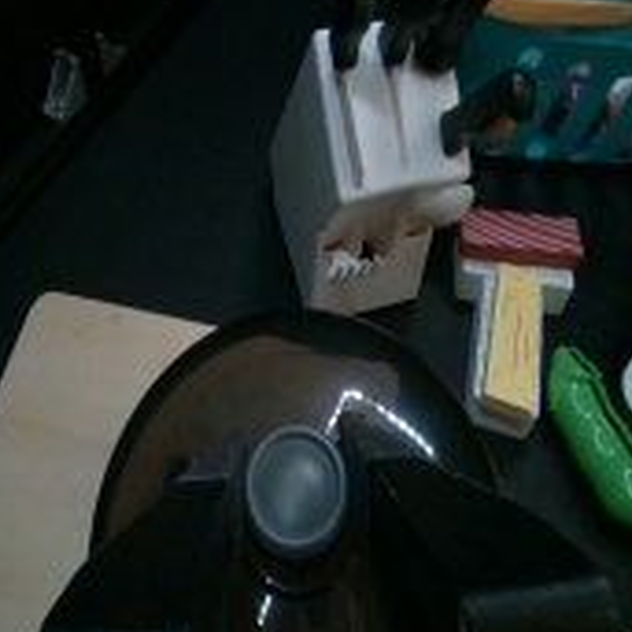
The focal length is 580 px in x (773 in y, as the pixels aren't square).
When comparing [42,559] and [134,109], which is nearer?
[42,559]

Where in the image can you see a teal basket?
(604, 31)

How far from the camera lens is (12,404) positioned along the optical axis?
0.32 m

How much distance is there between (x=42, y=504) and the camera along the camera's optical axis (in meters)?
0.29

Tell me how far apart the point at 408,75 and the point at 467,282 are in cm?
10.5

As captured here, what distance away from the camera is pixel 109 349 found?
13.21 inches

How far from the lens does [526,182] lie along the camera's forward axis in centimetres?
42.4

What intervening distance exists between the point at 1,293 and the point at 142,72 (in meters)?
0.18

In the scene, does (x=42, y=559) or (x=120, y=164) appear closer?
(x=42, y=559)

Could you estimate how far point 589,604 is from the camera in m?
0.07

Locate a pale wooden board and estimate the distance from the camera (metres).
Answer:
(31, 437), 0.307 metres

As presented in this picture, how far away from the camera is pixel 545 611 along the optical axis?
0.07 m

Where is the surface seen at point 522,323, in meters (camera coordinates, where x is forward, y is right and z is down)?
(0.327, 0.114, 0.003)

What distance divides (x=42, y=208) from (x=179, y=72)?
0.448 ft

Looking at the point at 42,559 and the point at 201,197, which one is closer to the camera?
the point at 42,559

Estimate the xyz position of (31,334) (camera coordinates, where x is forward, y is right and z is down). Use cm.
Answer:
(33.6, -17.0, 0.8)

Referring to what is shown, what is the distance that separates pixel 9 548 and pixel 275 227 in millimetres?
214

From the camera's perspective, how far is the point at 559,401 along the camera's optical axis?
31.9 centimetres

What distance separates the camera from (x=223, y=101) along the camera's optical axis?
0.44 metres

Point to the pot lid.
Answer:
[290, 474]
